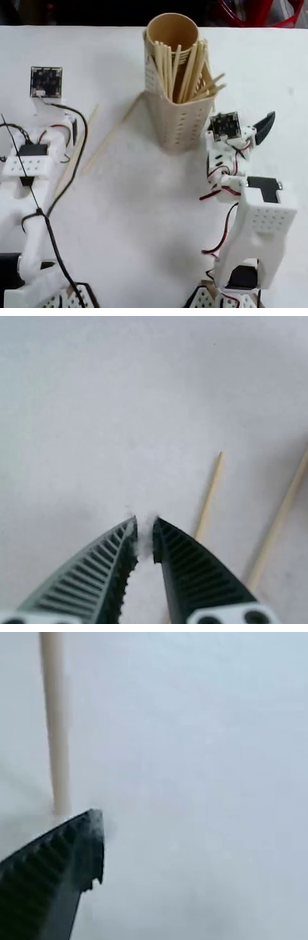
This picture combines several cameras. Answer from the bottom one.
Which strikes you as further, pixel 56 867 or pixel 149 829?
pixel 149 829

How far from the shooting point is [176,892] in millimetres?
153

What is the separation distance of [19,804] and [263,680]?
5.64 inches

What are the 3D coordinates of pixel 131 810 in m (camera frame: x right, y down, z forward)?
(-0.008, 0.008, 0.165)

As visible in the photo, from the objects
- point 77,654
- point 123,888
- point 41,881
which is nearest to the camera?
point 41,881

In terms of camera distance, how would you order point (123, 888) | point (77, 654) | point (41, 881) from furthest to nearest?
point (77, 654), point (123, 888), point (41, 881)

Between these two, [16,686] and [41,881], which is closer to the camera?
[41,881]

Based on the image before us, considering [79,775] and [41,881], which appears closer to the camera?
[41,881]

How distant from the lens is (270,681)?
244 mm

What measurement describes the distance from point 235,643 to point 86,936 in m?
0.18

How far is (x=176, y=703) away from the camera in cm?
20.9

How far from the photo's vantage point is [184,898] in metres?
0.15

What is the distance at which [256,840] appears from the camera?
0.18m

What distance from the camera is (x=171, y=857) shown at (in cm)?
16.0

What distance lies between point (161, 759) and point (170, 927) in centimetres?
6.3

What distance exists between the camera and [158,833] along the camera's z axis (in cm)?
16.4

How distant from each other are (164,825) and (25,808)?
4.6 centimetres

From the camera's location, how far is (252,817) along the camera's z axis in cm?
18.3

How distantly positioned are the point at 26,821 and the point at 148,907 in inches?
1.72

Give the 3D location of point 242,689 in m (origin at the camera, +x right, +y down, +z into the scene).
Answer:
(0.041, -0.045, 0.232)

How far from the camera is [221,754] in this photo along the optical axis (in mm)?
199

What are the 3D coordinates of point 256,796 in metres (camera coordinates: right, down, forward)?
(0.038, 0.003, 0.191)

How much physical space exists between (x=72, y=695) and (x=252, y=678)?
95 millimetres
